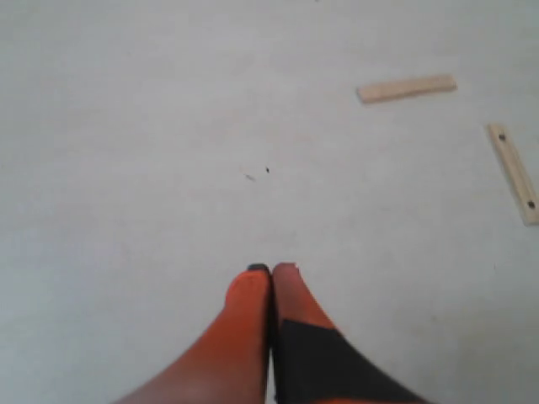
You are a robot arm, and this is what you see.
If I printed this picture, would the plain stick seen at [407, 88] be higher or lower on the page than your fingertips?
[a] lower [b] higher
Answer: [b] higher
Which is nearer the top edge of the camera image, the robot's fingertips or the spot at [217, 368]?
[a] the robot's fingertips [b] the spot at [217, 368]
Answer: [a] the robot's fingertips
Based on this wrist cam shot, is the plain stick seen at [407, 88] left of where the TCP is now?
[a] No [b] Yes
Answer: [a] No
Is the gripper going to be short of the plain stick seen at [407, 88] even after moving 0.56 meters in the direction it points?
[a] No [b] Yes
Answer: [a] No
